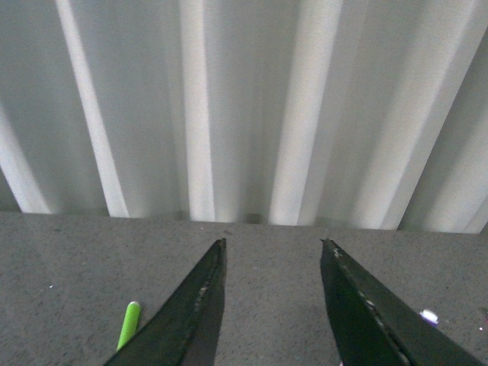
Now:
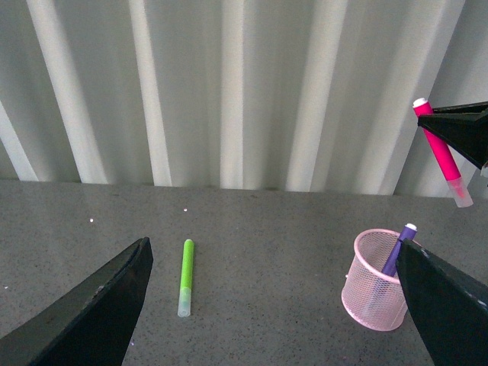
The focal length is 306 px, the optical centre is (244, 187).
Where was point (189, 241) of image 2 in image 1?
[133, 304]
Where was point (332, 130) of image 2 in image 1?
[325, 153]
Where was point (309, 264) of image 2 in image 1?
[289, 340]
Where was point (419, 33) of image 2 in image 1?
[440, 33]
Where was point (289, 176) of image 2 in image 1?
[272, 206]
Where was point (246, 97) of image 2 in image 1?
[213, 113]
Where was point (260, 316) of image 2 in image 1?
out of view
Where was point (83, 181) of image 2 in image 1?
[21, 210]
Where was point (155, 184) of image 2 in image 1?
[111, 215]
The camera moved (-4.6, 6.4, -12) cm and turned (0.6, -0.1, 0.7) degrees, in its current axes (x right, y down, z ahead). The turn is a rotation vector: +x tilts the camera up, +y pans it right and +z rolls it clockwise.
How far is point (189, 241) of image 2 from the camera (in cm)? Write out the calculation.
In image 1: (133, 304)
Lens distortion: small
With the camera's turn undone = (133, 304) rotated by (-0.6, 0.1, -0.7) degrees = (135, 309)
Parallax in y = 309 - 241 = 68 px
Pixels from centre = 309 - 187 = 122 px
Depth = (focal length * move down - pixels from centre * move ahead) / parallax = (306 * 6.4 - 122 * (-12)) / 68 = (1958.4 - (-1464)) / 68 = 3422.4 / 68 = 50.3 cm
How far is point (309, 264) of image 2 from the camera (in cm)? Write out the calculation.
In image 1: (289, 340)
Lens distortion: small
With the camera's turn undone = (289, 340) rotated by (-0.6, 0.1, -0.7) degrees = (292, 343)
Parallax in y = 343 - 264 = 79 px
Pixels from centre = 343 - 187 = 156 px
Depth = (focal length * move down - pixels from centre * move ahead) / parallax = (306 * 6.4 - 156 * (-12)) / 79 = (1958.4 - (-1872)) / 79 = 3830.4 / 79 = 48.5 cm
